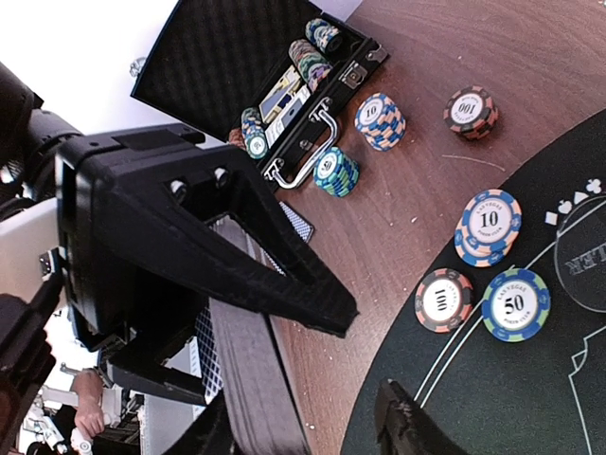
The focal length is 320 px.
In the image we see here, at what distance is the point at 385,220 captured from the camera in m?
0.255

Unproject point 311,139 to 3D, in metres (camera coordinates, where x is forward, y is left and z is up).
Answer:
(0.377, -0.005, 0.102)

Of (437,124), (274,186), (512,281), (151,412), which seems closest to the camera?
(512,281)

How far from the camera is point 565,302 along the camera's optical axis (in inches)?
4.95

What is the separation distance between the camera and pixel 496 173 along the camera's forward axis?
0.185 m

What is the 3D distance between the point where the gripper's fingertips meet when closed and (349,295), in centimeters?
3.5

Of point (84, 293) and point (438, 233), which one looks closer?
point (84, 293)

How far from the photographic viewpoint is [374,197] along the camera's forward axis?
0.895 ft

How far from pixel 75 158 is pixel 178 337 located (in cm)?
9.1

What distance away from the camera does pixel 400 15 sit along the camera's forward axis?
323 millimetres

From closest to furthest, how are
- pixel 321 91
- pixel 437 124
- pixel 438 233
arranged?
pixel 438 233, pixel 437 124, pixel 321 91

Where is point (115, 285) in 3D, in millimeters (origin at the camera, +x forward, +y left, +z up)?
(100, 70, -22)

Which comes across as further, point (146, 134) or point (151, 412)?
point (151, 412)

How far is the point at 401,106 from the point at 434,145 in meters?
0.067

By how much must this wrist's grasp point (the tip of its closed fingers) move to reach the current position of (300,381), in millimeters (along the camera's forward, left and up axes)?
(179, 8, -88)

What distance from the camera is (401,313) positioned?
21.2 centimetres

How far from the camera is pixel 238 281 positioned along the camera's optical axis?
83mm

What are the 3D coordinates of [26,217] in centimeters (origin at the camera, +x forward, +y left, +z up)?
(7.9, 9.4, 0.3)

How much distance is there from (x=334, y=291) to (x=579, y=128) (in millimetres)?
178

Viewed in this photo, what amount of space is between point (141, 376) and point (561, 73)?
294 mm

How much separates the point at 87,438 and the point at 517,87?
967 millimetres

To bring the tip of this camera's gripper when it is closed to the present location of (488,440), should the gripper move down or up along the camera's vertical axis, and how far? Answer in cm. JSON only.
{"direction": "down", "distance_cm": 6.4}

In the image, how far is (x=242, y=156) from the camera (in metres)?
0.121

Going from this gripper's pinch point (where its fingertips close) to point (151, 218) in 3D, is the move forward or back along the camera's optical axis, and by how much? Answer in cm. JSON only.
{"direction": "back", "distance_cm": 1.7}

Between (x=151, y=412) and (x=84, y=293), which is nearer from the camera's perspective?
(x=84, y=293)

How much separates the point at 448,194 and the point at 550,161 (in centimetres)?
7.8

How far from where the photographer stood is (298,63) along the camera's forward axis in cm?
40.7
